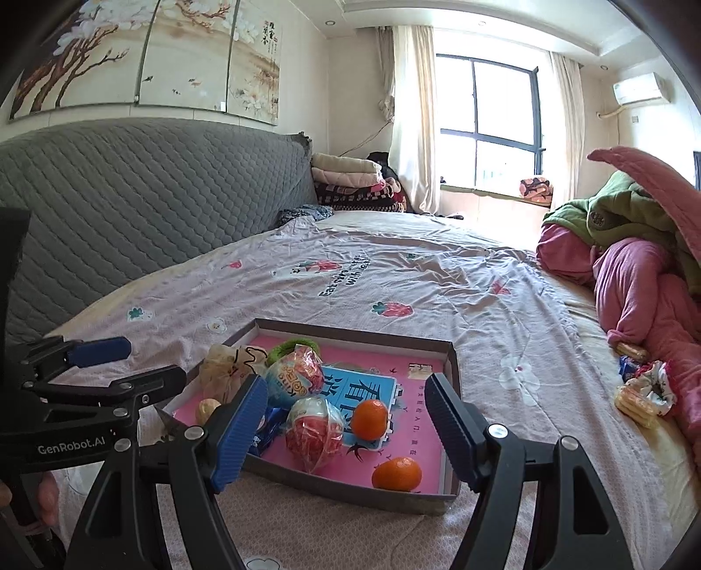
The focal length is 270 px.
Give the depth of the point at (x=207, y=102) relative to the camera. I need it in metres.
About 0.959 metres.
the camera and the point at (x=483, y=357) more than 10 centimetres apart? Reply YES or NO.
YES.
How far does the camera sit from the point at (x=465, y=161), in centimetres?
About 283.2 centimetres.
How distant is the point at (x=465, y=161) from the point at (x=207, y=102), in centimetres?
About 302.0 centimetres.
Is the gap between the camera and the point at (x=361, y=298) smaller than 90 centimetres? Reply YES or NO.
YES.
